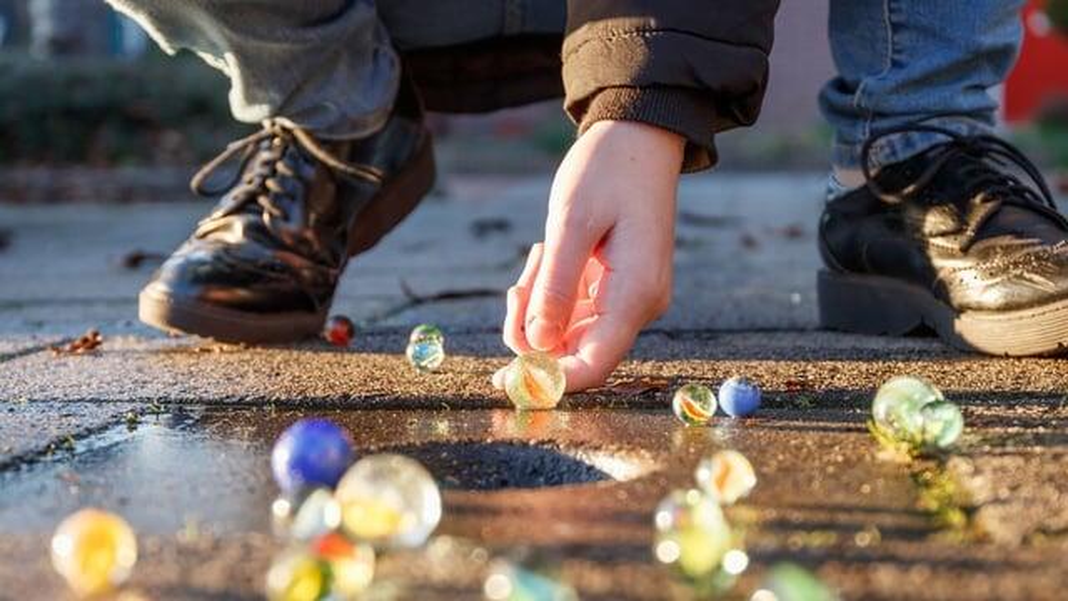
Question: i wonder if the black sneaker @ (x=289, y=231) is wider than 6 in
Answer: No.

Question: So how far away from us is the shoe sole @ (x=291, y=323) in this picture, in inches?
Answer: 43.1

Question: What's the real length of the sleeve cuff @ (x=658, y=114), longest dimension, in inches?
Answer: 2.5

